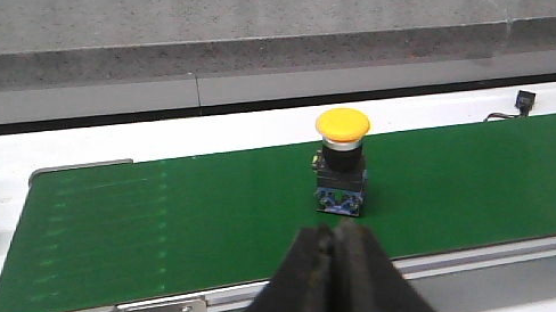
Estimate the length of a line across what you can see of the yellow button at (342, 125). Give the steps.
Actual span: about 3.7 cm
Endpoints: (316, 125), (369, 125)
Span in pixels = 369 - 316 = 53 px
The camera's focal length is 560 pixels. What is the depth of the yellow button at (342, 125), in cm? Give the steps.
Distance = focal length * actual span / span in pixels = 560 * 3.7 / 53 = 39.1 cm
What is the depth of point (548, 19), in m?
0.682
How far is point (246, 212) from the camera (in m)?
0.417
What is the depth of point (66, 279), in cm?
36.1
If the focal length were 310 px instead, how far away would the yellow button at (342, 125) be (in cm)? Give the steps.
Distance = focal length * actual span / span in pixels = 310 * 3.7 / 53 = 21.6 cm
